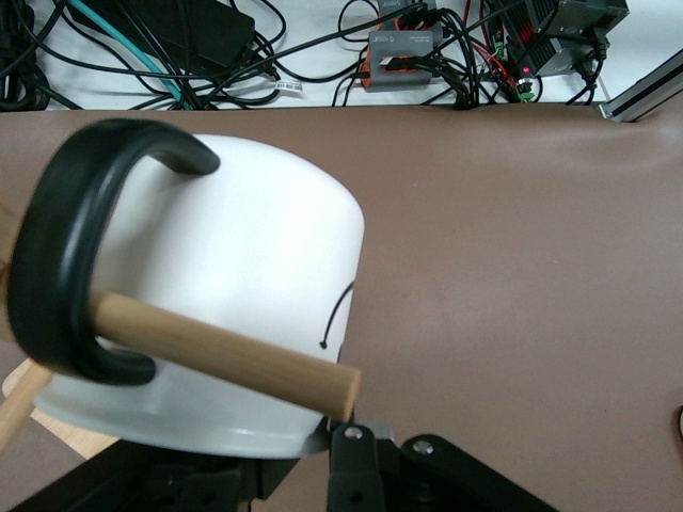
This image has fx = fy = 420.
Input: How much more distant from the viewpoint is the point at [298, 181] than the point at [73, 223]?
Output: I'd say 48 mm.
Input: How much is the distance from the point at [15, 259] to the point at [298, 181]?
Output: That's roughly 66 mm.
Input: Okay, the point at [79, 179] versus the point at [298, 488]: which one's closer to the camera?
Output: The point at [79, 179] is nearer.
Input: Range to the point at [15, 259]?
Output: 66 mm from the camera.
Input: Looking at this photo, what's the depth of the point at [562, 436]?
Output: Close to 470 mm.
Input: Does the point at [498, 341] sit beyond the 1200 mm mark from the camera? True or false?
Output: false
